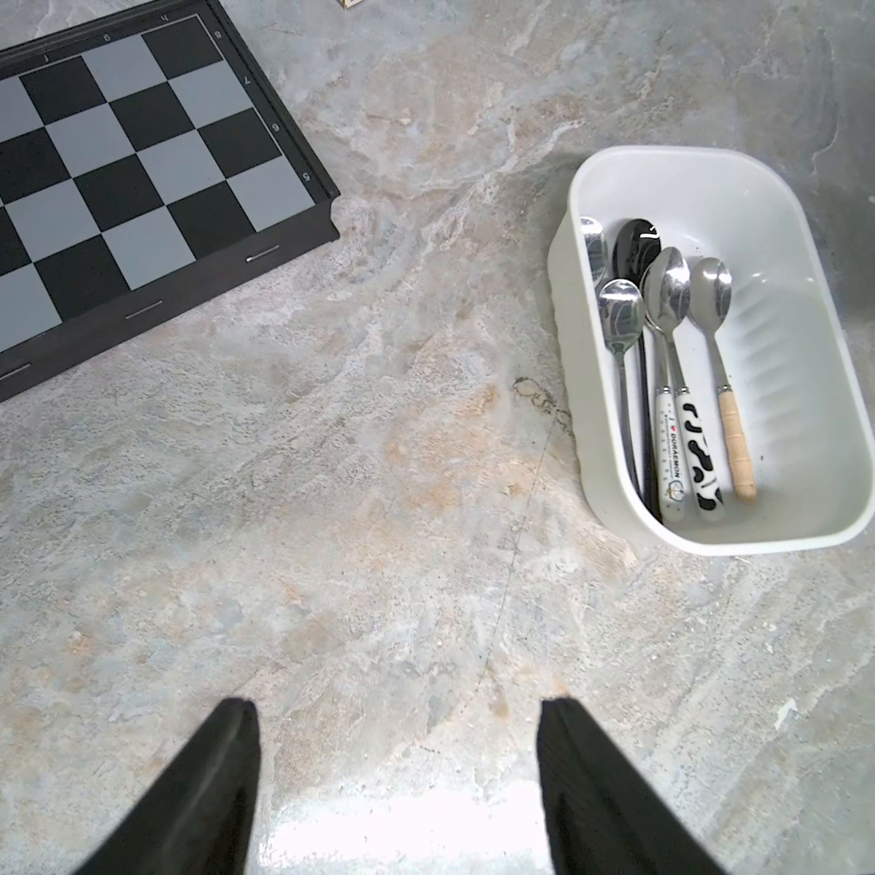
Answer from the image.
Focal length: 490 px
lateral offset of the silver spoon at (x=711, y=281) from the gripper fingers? right by 23.0 cm
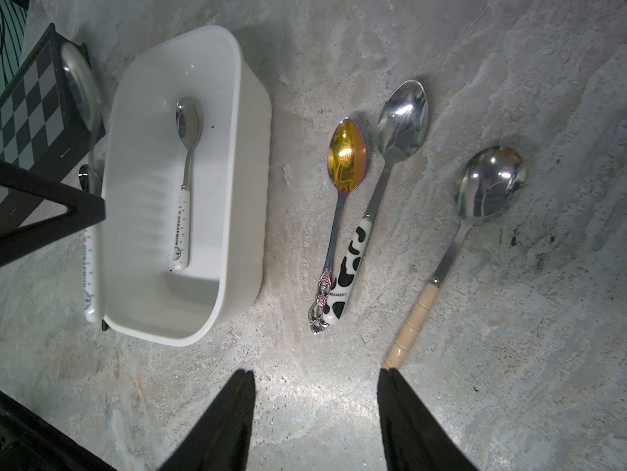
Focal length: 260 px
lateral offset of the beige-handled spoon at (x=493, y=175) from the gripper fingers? right by 11.1 cm
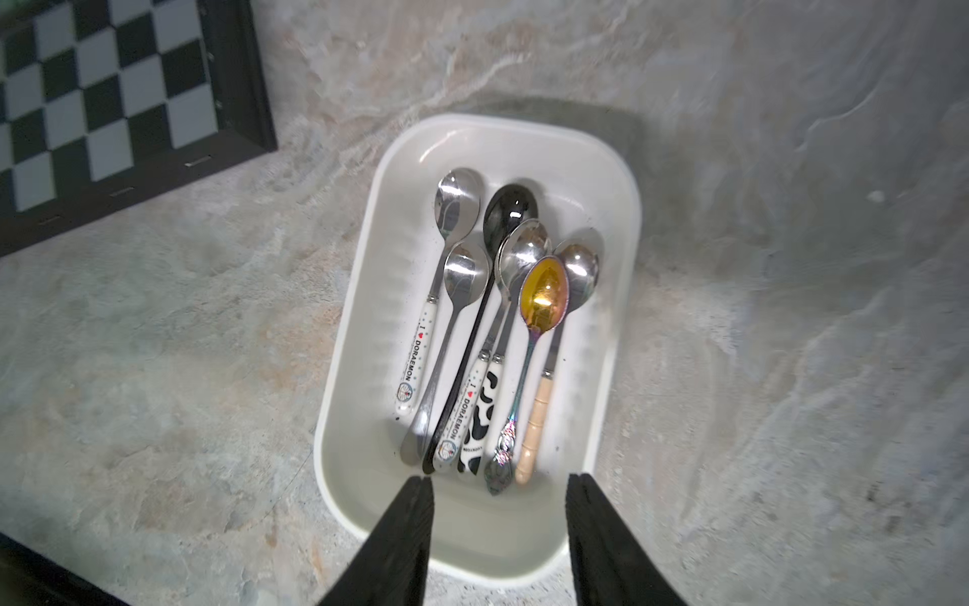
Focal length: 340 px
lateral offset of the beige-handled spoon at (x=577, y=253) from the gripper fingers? right by 5.8 cm
